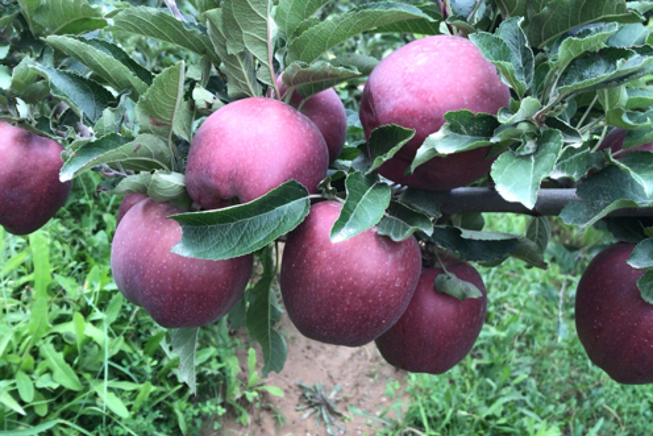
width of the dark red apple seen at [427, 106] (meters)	0.082
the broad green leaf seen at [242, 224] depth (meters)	0.473
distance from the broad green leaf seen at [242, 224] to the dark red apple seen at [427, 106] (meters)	0.115
